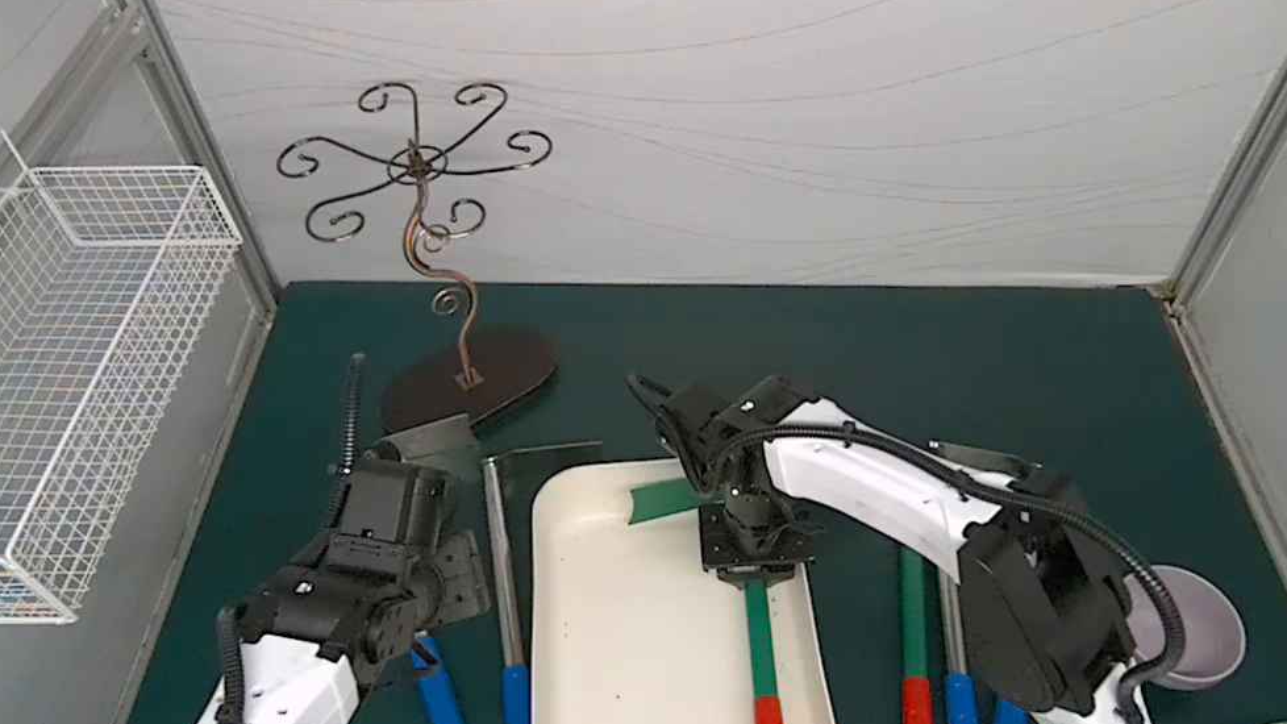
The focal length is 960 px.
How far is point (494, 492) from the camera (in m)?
1.025
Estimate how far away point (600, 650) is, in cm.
92.7
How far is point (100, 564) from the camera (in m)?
0.636
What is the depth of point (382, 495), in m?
0.626
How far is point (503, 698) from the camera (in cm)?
88.7
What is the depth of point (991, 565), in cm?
55.7
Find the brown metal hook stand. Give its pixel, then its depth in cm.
(474, 378), 112.1 cm
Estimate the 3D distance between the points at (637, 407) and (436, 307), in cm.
31.8
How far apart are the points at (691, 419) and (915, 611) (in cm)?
32.2
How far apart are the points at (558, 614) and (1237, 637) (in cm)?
63.4
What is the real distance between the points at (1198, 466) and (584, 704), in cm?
72.5
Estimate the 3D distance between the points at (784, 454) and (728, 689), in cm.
32.6
